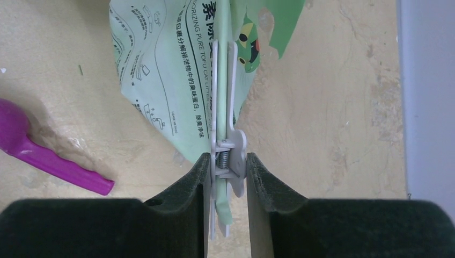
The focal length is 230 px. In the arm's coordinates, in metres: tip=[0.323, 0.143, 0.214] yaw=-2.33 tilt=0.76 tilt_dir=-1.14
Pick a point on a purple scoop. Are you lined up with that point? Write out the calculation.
Purple scoop: at (17, 146)
Where the gripper would land if lowered straight down: (229, 156)
Gap right in the picture ≈ -0.187 m
Gap up in the picture ≈ -0.020 m (measured in the arm's xy plane; from this camera angle, the point appears above the landing spot)
Picture right, in the arm's axes = (cos(yaw), sin(yaw)) = (cos(-2.33), sin(-2.33)) = (-0.688, -0.725)
Picture up, in the arm's axes = (-sin(yaw), cos(yaw)) = (0.725, -0.688)
Move = gap right · picture right + gap up · picture up = -0.187 · (-0.688, -0.725) + (-0.020) · (0.725, -0.688) = (0.114, 0.149) m
Goal = tip + move = (0.323, 0.143) + (0.114, 0.149) = (0.437, 0.292) m
Length of the move = √(0.114² + 0.149²) = 0.188 m
Lined up (within 0.02 m)? 0.188 ≥ 0.02, so no
